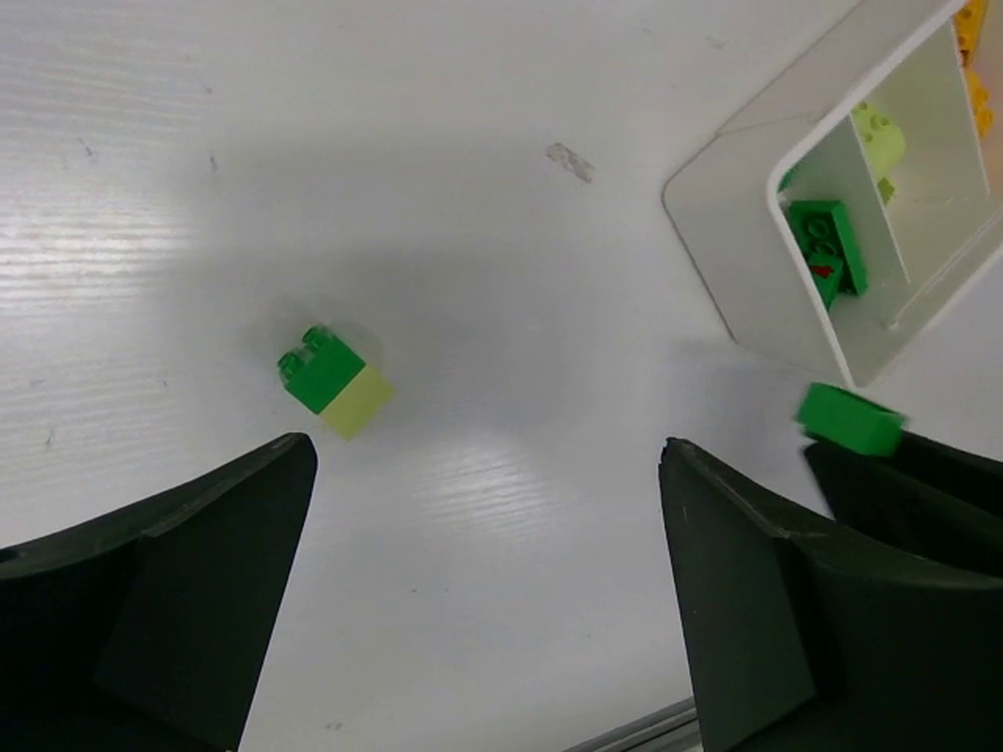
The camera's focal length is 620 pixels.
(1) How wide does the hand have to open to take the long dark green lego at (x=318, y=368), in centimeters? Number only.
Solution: 3.1
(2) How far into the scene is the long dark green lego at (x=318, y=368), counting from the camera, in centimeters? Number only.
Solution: 26.6
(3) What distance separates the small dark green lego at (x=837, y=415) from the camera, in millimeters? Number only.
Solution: 271
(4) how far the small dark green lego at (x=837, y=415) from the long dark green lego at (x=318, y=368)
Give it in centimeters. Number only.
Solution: 22.9
